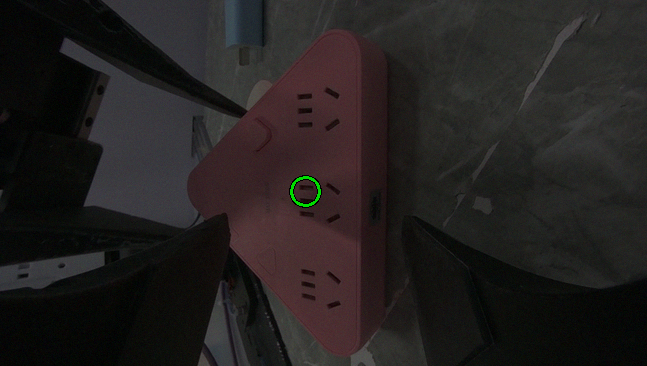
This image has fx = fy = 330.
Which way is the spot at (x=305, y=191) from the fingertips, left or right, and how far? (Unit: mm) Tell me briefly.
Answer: 6 millimetres to the left or so.
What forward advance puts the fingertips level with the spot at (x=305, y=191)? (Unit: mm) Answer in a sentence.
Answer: That'd be 15 millimetres.
